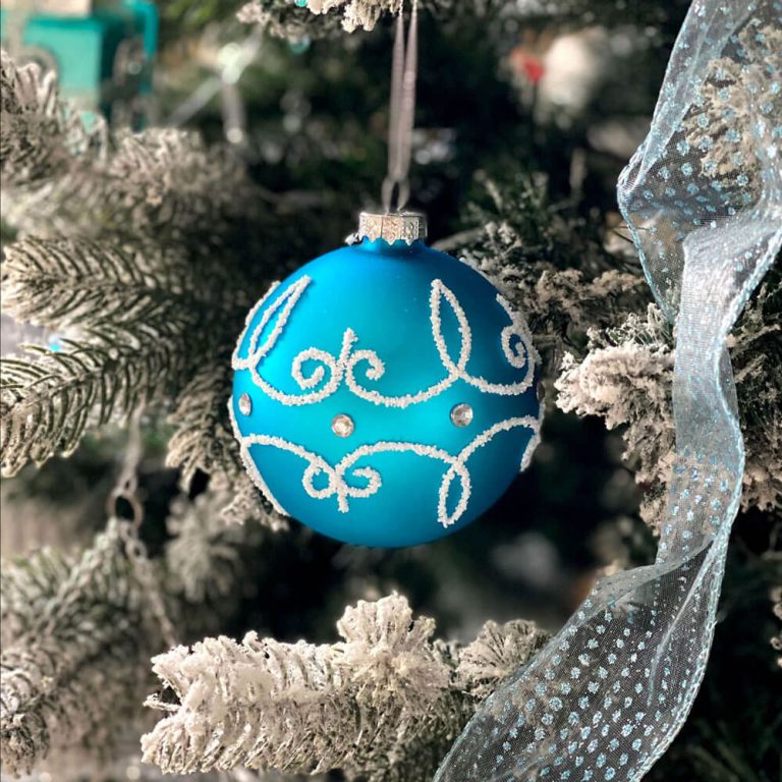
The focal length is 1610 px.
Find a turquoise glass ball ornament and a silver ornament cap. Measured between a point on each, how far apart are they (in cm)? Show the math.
Turquoise glass ball ornament: pixel (385, 390), depth ≈ 40.8 cm
Silver ornament cap: pixel (392, 226), depth ≈ 42.7 cm
Offset in the image plane ≈ 4.4 cm
Depth offset = 42.7 - 40.8 = 1.9 cm
Distance = √(offset in the image plane² + depth offset²) = √(4.4² + 1.9²) = 4.8 cm
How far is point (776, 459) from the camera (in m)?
0.388
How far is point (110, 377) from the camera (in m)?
0.470
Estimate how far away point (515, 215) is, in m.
0.476
